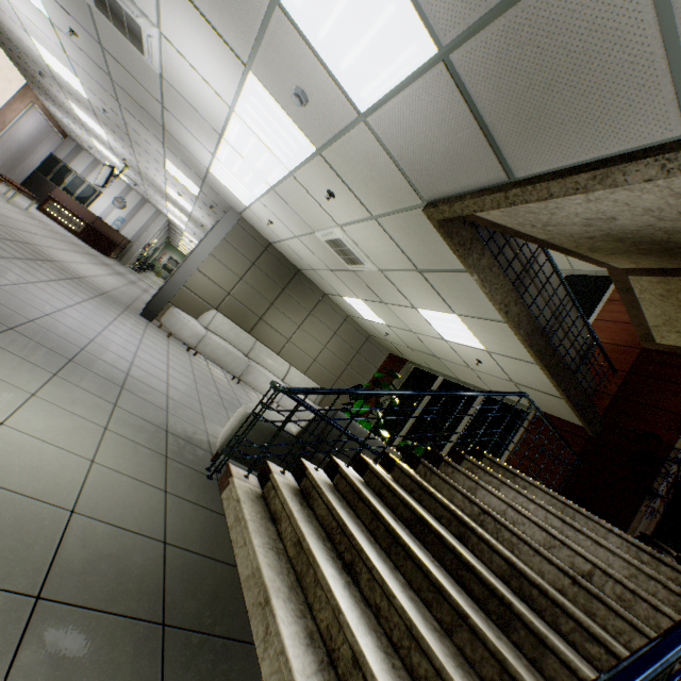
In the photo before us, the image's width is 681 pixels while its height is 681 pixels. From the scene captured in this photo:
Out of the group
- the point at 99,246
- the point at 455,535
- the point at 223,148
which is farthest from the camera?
the point at 99,246

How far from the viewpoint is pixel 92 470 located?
2035 millimetres

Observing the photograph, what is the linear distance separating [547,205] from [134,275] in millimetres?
17830

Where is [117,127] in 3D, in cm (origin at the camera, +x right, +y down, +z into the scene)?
(-562, -537, 858)

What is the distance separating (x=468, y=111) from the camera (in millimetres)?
2312

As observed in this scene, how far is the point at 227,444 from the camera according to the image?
310 cm

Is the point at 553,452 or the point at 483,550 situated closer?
the point at 483,550

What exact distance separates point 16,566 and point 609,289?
9061 mm

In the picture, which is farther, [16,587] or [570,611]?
[570,611]

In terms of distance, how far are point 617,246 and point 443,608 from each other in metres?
3.97

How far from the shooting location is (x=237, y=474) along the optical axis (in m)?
2.94

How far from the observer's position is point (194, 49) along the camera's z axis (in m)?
3.71

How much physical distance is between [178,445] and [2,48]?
43.4 feet

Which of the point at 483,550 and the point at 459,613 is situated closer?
the point at 459,613

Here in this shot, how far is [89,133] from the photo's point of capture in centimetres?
1165

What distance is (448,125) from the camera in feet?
8.21

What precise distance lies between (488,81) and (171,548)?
3.31 metres

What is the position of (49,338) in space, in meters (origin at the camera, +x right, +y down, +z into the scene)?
(-2.83, -0.02, 3.31)

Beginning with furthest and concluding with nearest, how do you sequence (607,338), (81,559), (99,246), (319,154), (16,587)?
(99,246)
(607,338)
(319,154)
(81,559)
(16,587)

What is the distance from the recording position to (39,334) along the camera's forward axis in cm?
325

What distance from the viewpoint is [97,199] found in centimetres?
1647

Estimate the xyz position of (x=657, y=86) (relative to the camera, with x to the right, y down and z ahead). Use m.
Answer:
(1.50, -1.20, 1.61)

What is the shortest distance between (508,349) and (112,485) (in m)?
5.02
